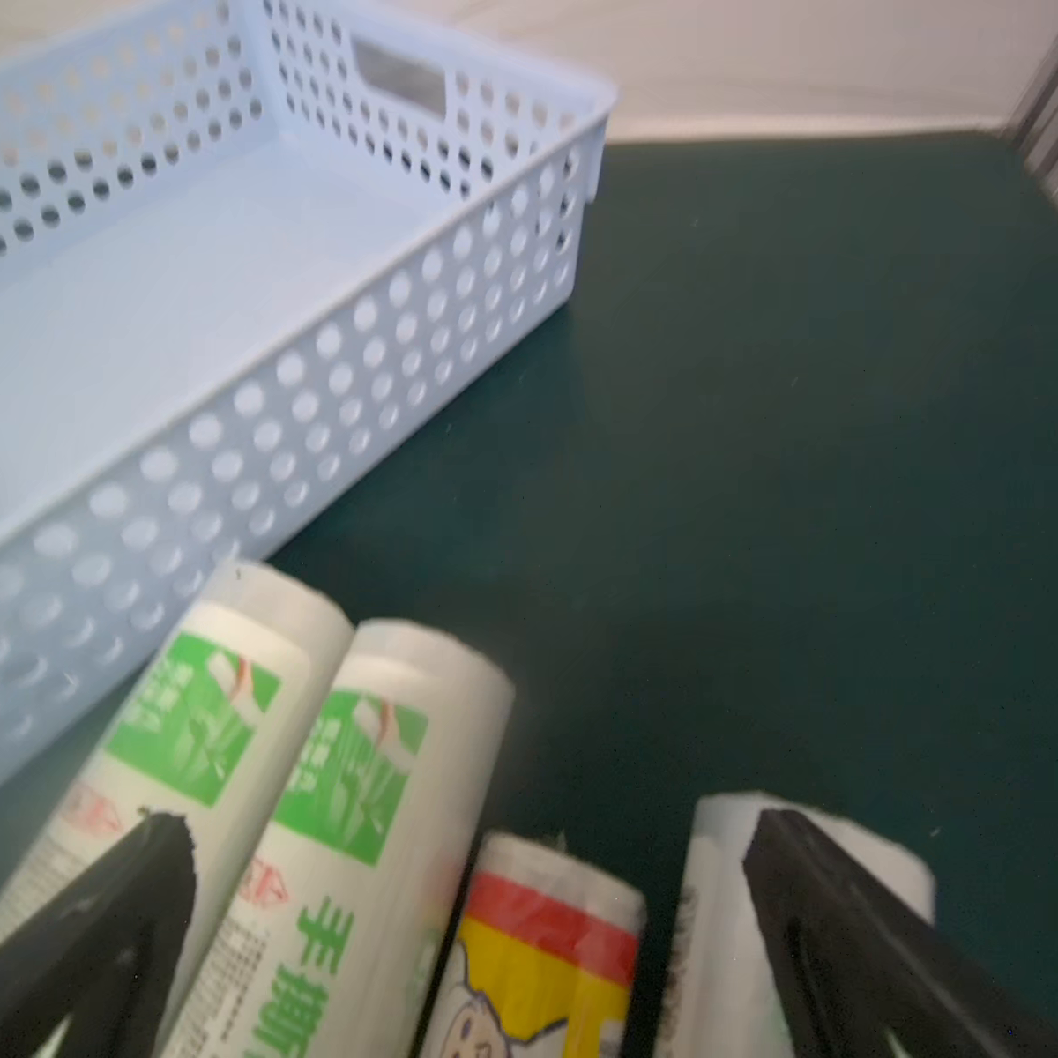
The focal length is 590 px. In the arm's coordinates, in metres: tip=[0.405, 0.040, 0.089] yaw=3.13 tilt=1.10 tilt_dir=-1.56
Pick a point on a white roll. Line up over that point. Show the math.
White roll: pixel (315, 972)
Spot straight below the gripper: (484, 899)
Error right in the picture ≈ -0.033 m
Error up in the picture ≈ -0.012 m
Picture right, in the arm's axes = (cos(yaw), sin(yaw)) = (cos(3.13), sin(3.13)) = (-1.000, 0.012)
Picture up, in the arm's axes = (-sin(yaw), cos(yaw)) = (-0.012, -1.000)
Move = error right × picture right + error up × picture up = -0.033 × (-1.000, 0.012) + (-0.012) × (-0.012, -1.000) = (0.033, 0.012) m
New position = tip + move = (0.405, 0.040) + (0.033, 0.012) = (0.438, 0.052) m
Length of the move = √(0.033² + 0.012²) = 0.035 m
Lined up before the move (within 0.02 m)? 0.035 ≥ 0.02, so no
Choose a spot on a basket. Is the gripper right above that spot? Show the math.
Basket: pixel (15, 350)
Spot straight below the gripper: (484, 899)
Error right in the picture ≈ -0.225 m
Error up in the picture ≈ 0.218 m
Picture right, in the arm's axes = (cos(yaw), sin(yaw)) = (cos(3.13), sin(3.13)) = (-1.000, 0.012)
Picture up, in the arm's axes = (-sin(yaw), cos(yaw)) = (-0.012, -1.000)
Move = error right × picture right + error up × picture up = -0.225 × (-1.000, 0.012) + 0.218 × (-0.012, -1.000) = (0.222, -0.221) m
New position = tip + move = (0.405, 0.040) + (0.222, -0.221) = (0.627, -0.181) m
Length of the move = √(0.222² + (-0.221)²) = 0.313 m
Lined up (within 0.02 m)? 0.313 ≥ 0.02, so no
